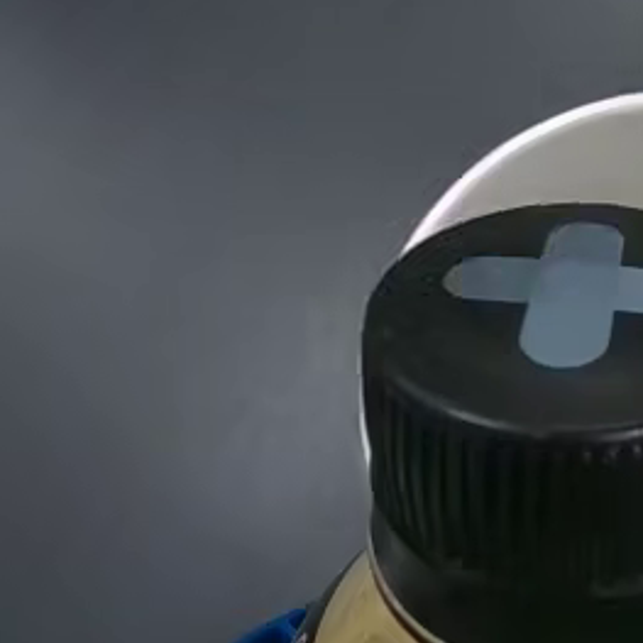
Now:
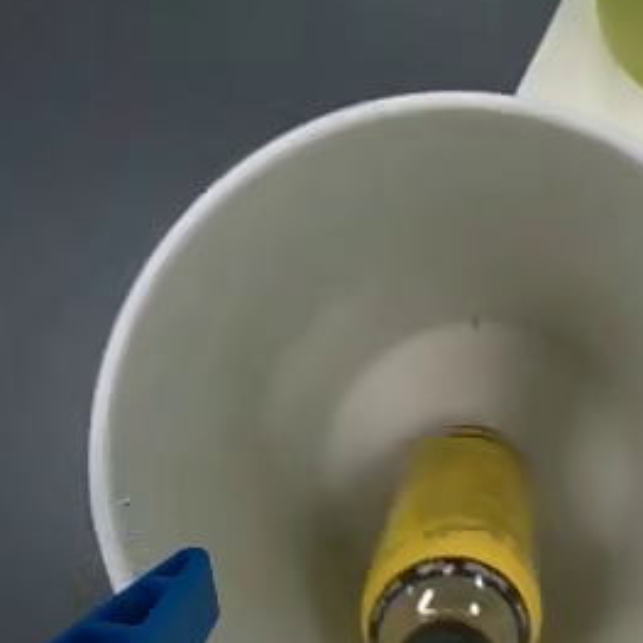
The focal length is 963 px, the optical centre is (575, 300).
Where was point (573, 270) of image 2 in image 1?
out of view
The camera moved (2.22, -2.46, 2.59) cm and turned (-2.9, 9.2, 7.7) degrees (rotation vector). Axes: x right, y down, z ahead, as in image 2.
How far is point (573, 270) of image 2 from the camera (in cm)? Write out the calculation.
Same point in image 1: out of view, so can't triangulate
Depth ~ 40.8 cm
